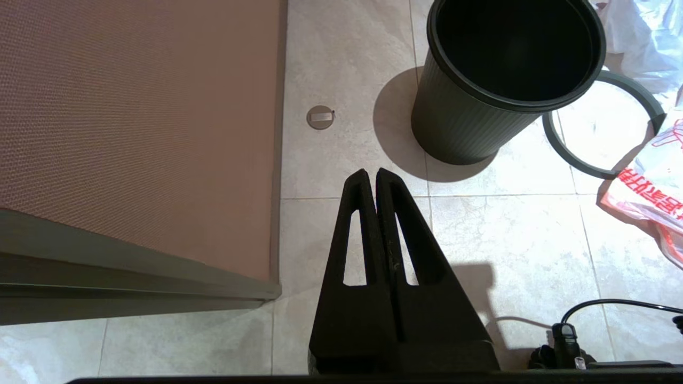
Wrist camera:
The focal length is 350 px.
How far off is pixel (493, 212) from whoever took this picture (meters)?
0.713

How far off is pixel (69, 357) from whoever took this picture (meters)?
0.633

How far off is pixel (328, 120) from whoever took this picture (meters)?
0.796

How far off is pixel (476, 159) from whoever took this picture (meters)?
0.722

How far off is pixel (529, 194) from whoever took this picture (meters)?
0.726

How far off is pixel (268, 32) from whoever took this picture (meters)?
0.661

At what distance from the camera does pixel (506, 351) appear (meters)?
0.632

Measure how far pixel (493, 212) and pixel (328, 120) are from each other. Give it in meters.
0.410

